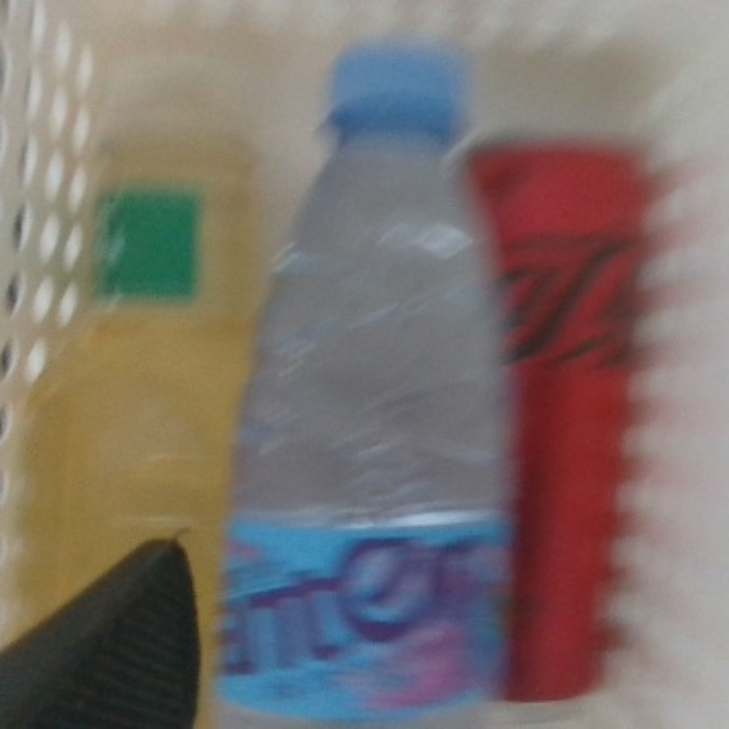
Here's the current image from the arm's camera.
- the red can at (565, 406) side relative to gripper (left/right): Right
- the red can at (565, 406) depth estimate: 9.5 inches
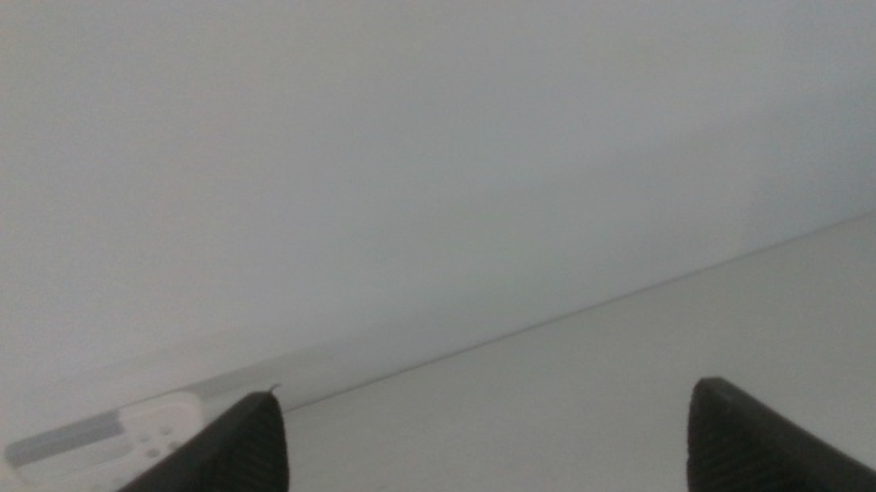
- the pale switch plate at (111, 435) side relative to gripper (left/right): Left
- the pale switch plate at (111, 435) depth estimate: 18.1 inches
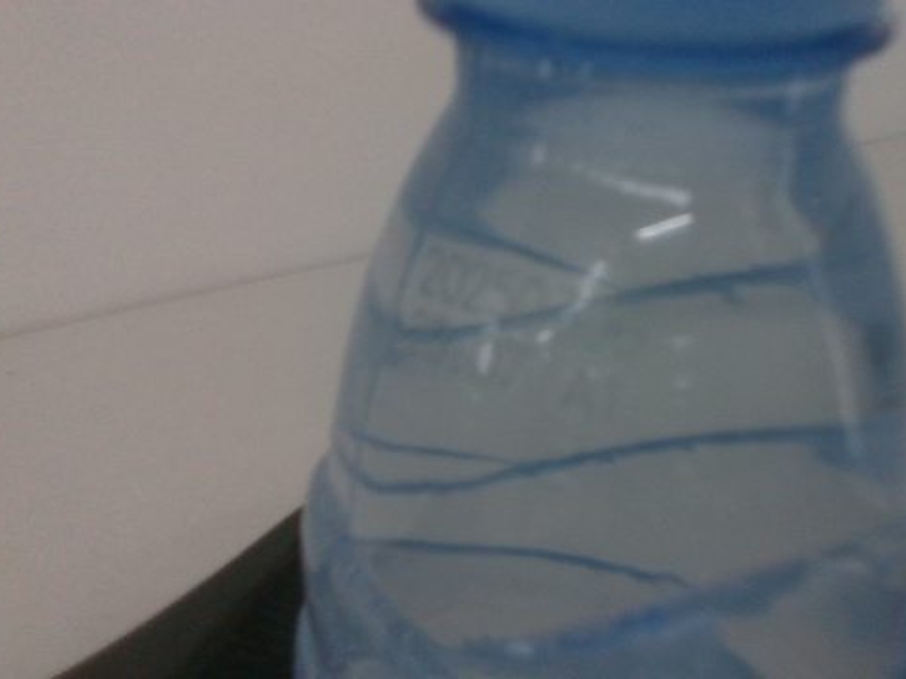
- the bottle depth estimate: 11.1 inches
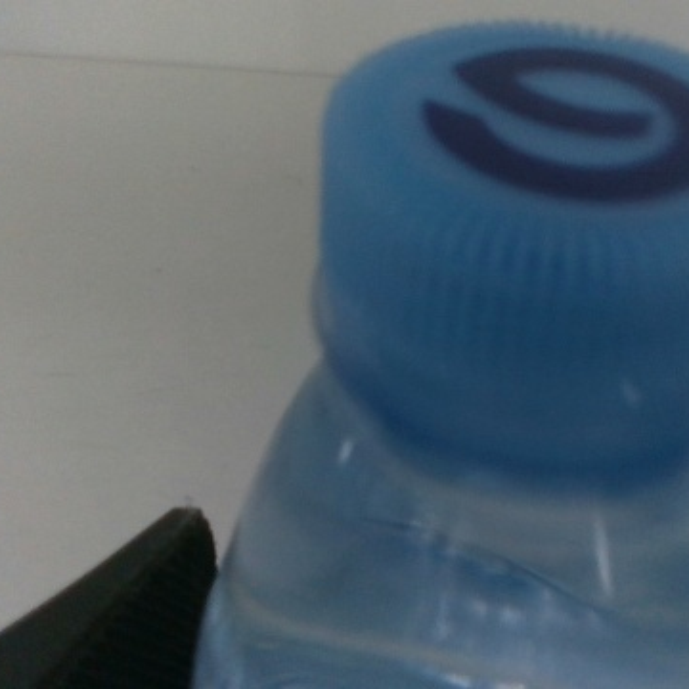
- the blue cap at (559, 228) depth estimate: 13.2 inches
